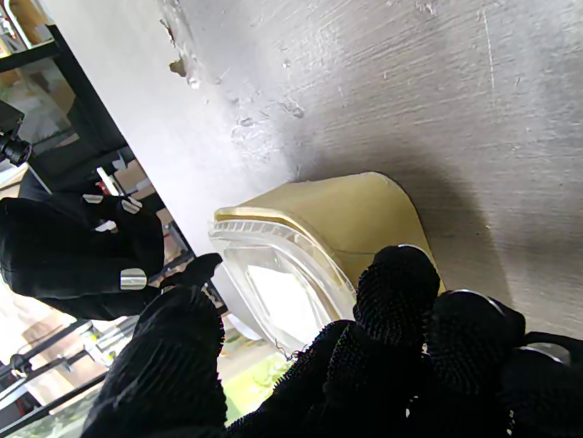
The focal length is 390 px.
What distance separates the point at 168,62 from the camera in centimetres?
36.9

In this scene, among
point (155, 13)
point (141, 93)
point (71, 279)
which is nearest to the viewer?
point (71, 279)

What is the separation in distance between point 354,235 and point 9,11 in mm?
2727

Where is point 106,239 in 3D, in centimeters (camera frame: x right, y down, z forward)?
(-13.4, 1.5, 29.2)

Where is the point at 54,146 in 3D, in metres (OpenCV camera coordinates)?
(-0.949, -0.288, 1.650)

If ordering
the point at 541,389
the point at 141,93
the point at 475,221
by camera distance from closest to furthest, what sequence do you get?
the point at 541,389 < the point at 475,221 < the point at 141,93

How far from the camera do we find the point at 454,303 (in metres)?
0.101

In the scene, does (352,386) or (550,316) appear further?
(550,316)

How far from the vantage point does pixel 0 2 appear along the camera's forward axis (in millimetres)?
2184

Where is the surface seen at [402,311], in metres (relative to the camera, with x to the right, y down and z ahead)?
(0.031, 0.026, 0.107)

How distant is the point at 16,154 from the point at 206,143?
0.554ft

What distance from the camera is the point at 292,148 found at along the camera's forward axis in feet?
0.852

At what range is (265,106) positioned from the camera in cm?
26.0

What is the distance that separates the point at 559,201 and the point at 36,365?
2.042m

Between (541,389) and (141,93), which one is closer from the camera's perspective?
(541,389)

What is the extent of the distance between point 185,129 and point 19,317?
3115mm

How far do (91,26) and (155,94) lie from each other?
0.165 meters

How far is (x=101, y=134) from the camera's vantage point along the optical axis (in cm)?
176.4

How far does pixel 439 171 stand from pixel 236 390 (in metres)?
0.563

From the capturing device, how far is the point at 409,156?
0.575 ft

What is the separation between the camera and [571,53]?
10.4 centimetres

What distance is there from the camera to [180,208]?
0.648 meters

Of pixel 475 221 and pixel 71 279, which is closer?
pixel 475 221
